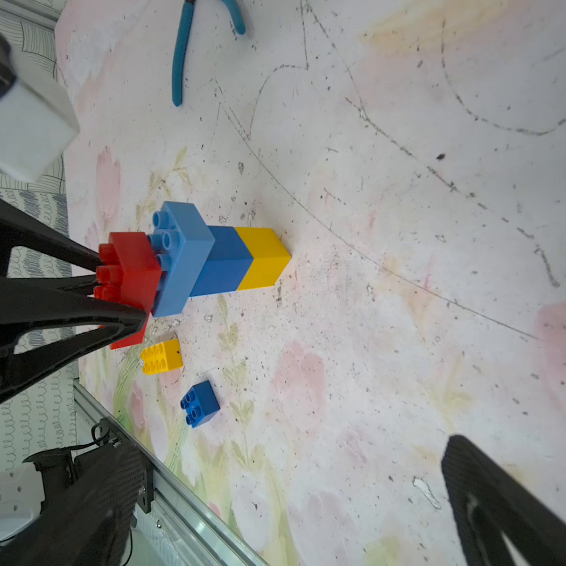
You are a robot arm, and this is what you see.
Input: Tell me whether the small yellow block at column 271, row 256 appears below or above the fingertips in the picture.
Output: above
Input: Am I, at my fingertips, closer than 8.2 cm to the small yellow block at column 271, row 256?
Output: no
